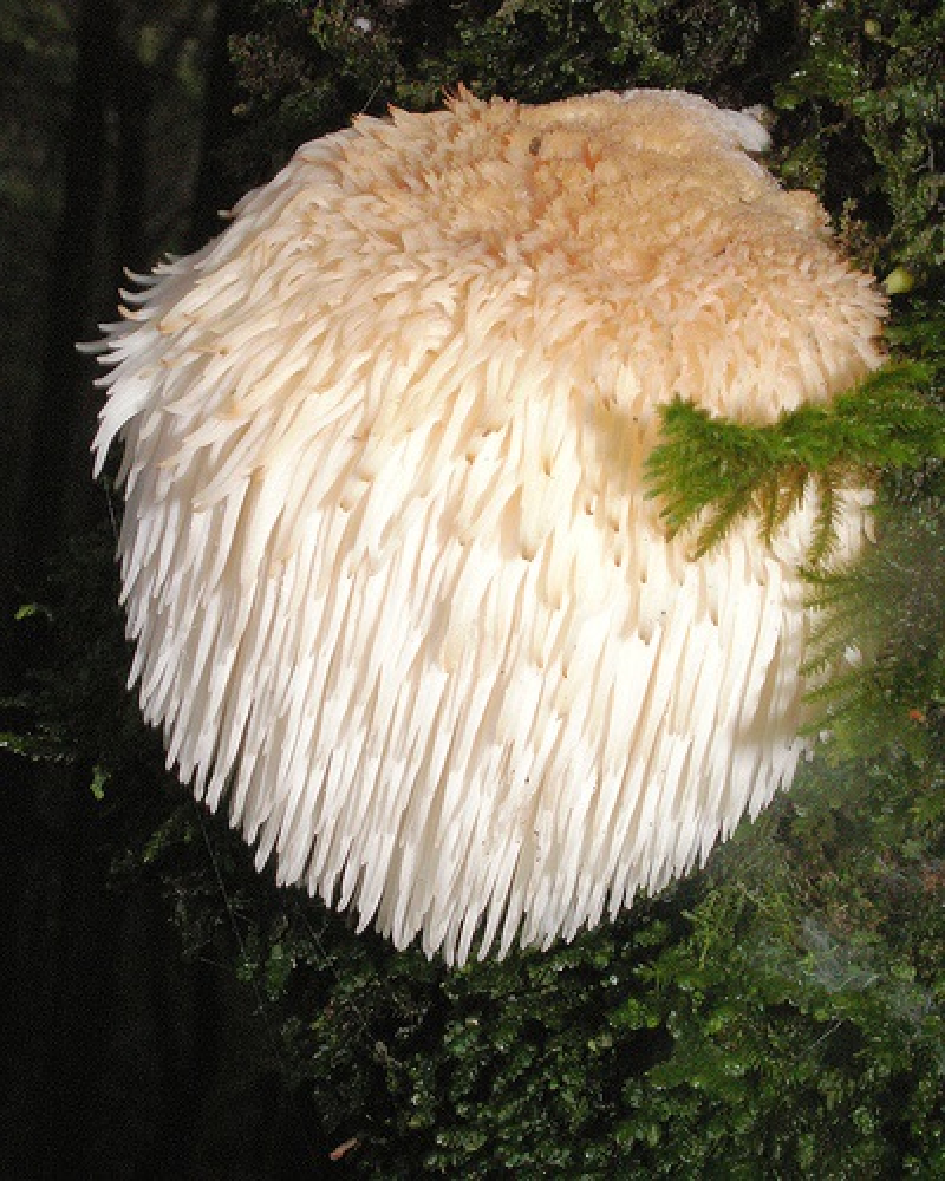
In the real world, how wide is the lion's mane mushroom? 190 millimeters.
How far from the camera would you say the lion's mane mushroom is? 306 millimeters.
